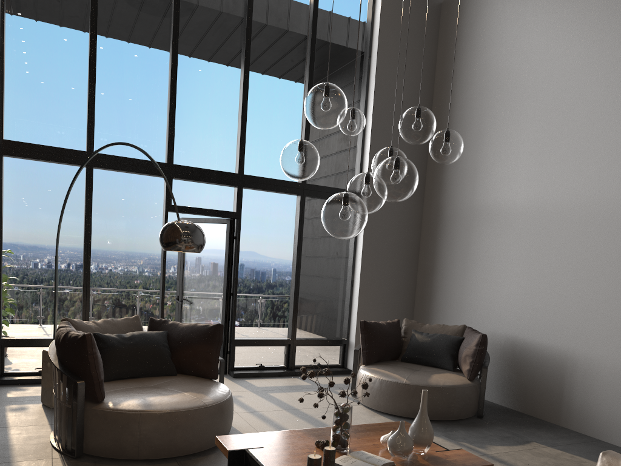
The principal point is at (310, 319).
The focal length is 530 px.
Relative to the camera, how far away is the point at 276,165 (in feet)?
22.3

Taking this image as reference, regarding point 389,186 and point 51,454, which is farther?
point 51,454

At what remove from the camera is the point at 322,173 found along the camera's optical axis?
7.10m

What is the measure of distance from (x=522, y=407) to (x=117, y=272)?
4833mm

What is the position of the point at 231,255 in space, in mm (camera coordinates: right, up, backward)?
(-988, 801, -6681)

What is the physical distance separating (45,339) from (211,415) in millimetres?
2830

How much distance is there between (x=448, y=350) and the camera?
591cm

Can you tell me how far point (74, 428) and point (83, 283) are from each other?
2551mm

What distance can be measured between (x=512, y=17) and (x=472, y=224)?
2380 mm

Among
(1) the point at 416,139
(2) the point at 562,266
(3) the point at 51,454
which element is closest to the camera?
(1) the point at 416,139

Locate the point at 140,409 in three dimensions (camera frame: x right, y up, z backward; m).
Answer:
(-1.19, -0.63, -3.72)

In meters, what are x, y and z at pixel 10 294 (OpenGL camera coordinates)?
(-3.21, 0.27, -5.68)

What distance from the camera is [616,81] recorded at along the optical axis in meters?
5.00

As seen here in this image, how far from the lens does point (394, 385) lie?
5342 mm

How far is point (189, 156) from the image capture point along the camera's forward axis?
249 inches

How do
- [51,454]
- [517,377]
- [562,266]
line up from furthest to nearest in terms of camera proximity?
[517,377], [562,266], [51,454]

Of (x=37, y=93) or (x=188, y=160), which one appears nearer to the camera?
(x=37, y=93)

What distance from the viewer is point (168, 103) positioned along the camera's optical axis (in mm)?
6118

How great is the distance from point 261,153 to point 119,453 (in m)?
4.32

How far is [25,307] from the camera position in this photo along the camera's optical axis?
5.76 m

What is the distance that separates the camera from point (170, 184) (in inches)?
242

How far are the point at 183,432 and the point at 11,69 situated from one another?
431 cm

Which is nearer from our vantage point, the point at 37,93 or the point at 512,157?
the point at 37,93
